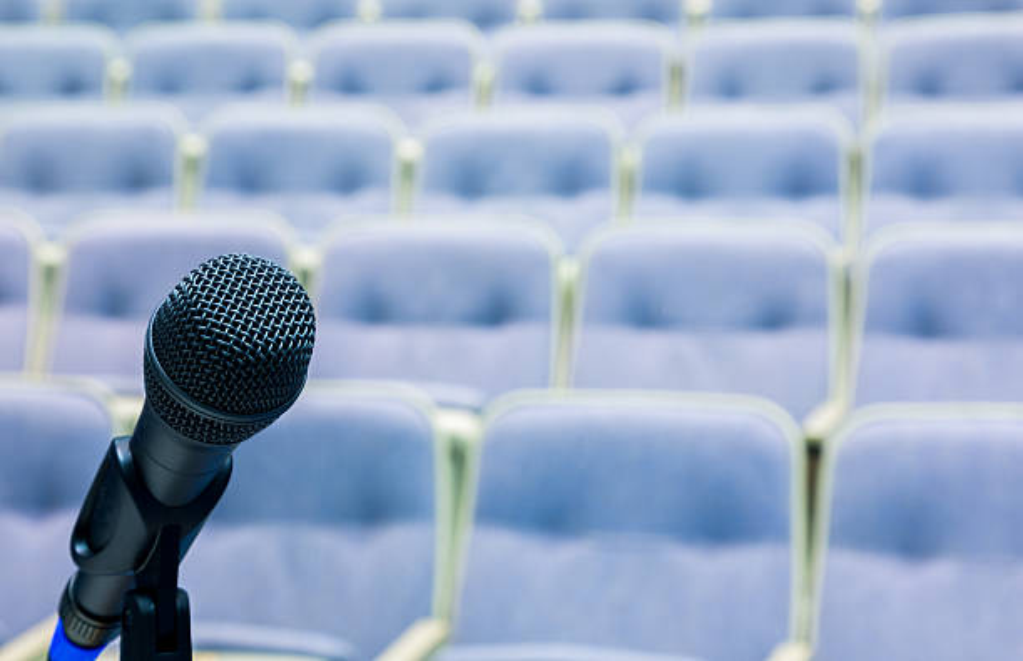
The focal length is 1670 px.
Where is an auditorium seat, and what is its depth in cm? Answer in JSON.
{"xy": [707, 310], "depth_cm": 332.5}
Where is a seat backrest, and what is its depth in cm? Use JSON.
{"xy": [743, 156], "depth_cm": 399.5}
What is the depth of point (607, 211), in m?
4.102
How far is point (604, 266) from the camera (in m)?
3.380
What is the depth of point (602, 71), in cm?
489.8
